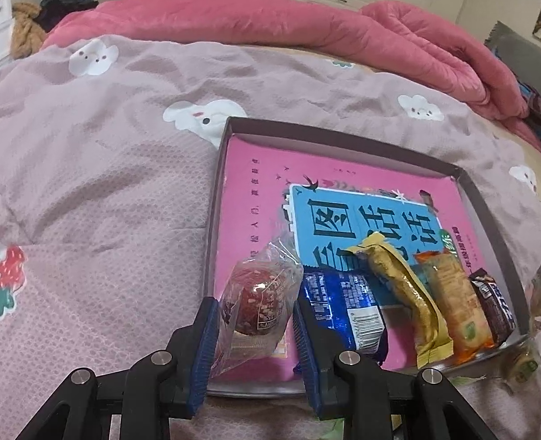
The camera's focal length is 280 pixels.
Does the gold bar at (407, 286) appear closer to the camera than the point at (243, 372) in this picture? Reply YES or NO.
NO
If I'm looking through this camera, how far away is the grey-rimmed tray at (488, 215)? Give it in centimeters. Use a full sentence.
The camera is separated from the grey-rimmed tray at (488, 215) by 25.3 cm.
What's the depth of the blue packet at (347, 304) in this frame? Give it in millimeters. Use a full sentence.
From the lens, the blue packet at (347, 304) is about 155 mm away.
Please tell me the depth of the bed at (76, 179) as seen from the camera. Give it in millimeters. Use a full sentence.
The distance between the lens and the bed at (76, 179) is 189 mm.
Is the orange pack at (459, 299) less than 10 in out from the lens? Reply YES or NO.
YES
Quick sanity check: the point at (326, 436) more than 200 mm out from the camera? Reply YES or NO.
NO
